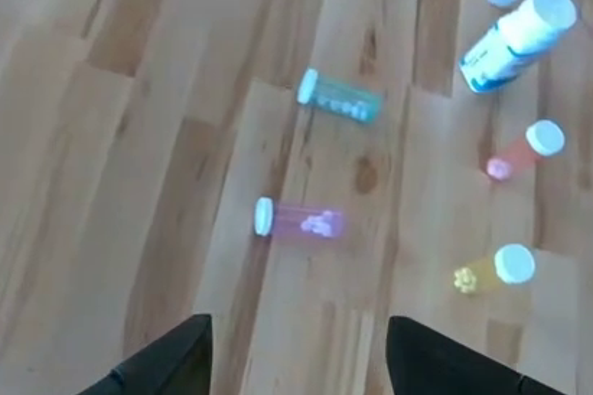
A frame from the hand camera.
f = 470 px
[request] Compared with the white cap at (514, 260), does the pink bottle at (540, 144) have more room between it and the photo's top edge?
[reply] no
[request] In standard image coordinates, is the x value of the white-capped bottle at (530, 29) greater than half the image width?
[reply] yes
